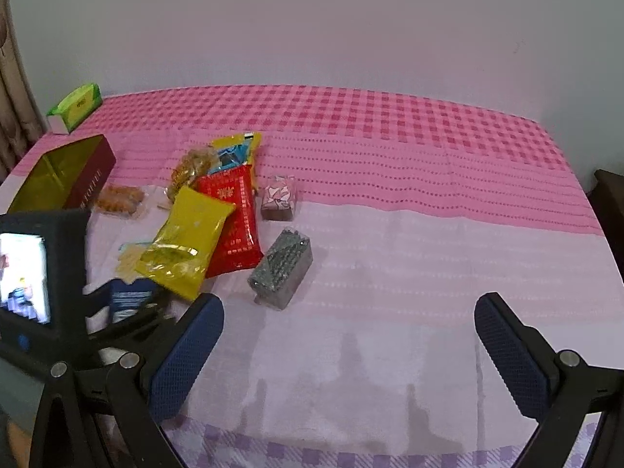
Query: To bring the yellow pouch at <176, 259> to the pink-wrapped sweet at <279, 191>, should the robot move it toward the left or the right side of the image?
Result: right
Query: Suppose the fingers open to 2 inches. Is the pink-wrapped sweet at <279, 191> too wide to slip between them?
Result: no
